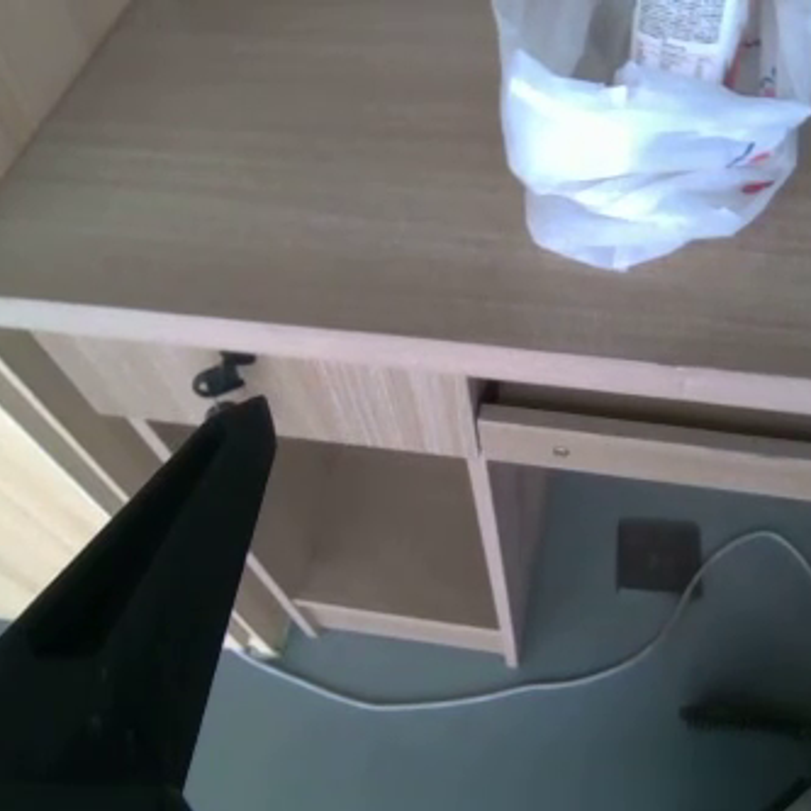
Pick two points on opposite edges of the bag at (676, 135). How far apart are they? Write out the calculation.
True size ≈ 14.6 cm
Endpoints: (505, 135), (795, 135)
Apparent size = 795 - 505 = 290 px
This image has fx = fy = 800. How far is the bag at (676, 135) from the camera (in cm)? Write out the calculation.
Distance = focal length · true size / apparent size = 800 · 14.6 / 290 = 40.3 cm
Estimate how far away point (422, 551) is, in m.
0.952
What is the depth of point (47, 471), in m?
0.593
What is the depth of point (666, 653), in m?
0.982
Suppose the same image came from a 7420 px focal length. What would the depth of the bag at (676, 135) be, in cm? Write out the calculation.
Distance = focal length · true size / apparent size = 7420 · 14.6 / 290 = 373.6 cm
